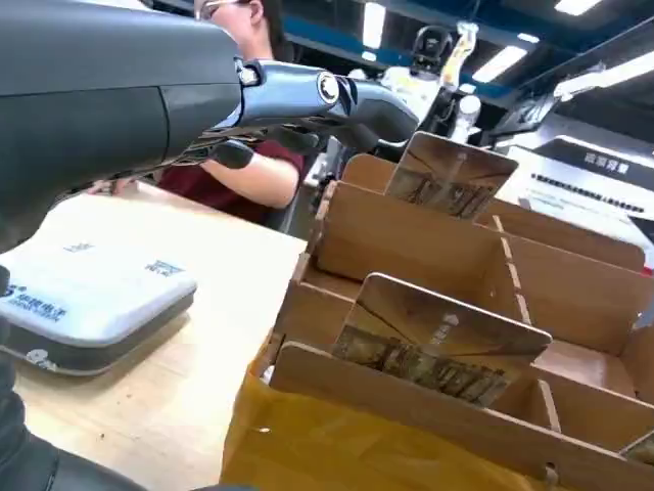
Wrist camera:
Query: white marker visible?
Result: no
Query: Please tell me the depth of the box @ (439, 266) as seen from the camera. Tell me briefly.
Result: Estimated at 0.245 metres.
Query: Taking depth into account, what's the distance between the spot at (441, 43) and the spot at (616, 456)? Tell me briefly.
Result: Best guess: 2.430 metres.
